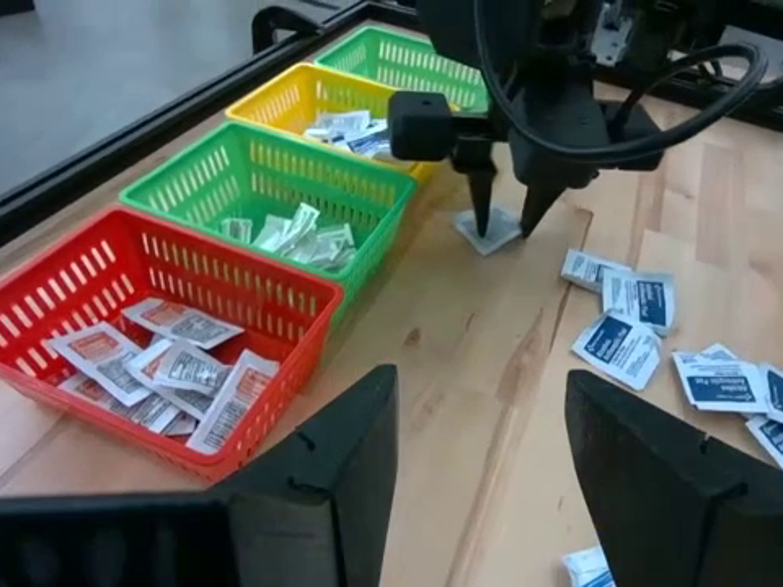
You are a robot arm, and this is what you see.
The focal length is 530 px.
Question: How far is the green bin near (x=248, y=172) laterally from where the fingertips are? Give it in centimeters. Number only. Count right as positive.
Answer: -15.5

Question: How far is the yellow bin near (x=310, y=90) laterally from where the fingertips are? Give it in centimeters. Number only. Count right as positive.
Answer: -12.5

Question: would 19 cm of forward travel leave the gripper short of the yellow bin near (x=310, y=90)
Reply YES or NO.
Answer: YES

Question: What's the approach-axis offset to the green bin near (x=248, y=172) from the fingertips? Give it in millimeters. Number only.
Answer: 308

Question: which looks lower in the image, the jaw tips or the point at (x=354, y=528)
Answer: the point at (x=354, y=528)

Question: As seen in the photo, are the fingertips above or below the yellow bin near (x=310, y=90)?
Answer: below

